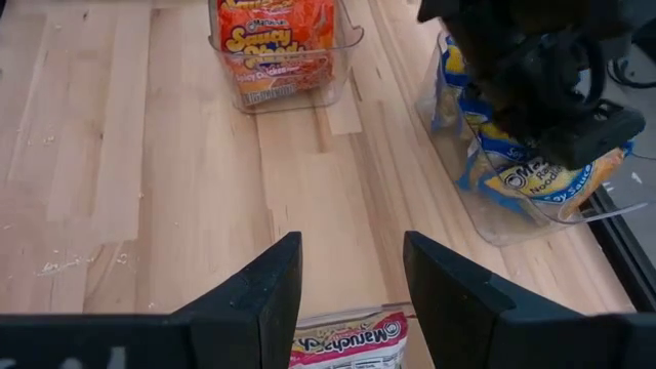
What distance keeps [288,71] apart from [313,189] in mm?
154

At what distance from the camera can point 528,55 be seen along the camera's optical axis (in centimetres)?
25.0

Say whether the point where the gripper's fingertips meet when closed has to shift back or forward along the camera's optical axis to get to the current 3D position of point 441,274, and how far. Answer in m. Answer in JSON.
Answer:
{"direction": "back", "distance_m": 0.030}

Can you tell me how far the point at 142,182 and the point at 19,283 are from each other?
0.474 ft

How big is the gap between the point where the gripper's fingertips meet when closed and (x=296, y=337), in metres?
0.17

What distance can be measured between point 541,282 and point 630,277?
102 millimetres

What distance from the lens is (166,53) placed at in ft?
1.56

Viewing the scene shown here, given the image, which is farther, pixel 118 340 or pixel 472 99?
pixel 472 99

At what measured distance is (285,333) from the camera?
80 millimetres

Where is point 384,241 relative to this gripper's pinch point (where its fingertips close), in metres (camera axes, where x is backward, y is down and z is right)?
(-0.273, 0.044, 0.057)

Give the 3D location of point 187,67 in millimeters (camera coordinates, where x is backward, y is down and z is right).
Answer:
(-468, -170, -197)

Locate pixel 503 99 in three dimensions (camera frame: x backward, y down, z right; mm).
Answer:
(-283, -75, 152)

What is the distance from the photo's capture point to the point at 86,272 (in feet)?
1.09

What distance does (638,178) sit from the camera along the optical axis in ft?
1.45

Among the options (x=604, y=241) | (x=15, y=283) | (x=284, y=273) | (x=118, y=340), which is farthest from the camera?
(x=604, y=241)

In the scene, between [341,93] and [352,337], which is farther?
[341,93]

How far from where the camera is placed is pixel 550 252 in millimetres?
398

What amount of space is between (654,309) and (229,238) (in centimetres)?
47.1

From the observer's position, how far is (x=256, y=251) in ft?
1.18

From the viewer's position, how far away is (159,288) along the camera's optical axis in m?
0.33

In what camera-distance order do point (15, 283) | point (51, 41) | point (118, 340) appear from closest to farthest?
point (118, 340) → point (15, 283) → point (51, 41)

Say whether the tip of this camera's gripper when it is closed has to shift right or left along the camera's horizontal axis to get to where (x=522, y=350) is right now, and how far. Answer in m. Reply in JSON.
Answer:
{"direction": "right", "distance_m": 0.021}

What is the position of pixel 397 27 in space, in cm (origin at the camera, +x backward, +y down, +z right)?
(-55.8, -27.0, 12.0)

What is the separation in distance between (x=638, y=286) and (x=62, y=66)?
0.77 metres

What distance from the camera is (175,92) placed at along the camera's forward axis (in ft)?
1.46

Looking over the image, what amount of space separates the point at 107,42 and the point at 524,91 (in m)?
0.54

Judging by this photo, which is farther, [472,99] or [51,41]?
[51,41]
